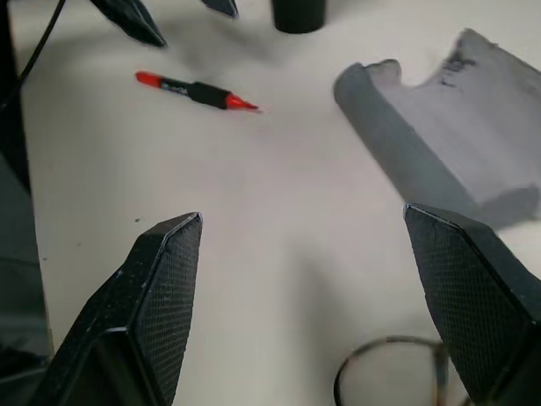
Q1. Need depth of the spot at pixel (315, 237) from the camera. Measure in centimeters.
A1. Approx. 19.5 cm

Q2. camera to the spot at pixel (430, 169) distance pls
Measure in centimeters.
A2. Approx. 18.5 cm

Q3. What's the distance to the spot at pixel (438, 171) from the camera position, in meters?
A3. Approx. 0.181 m

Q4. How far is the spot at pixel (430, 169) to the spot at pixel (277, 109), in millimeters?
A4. Approx. 140 mm

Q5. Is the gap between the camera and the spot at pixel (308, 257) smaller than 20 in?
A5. Yes

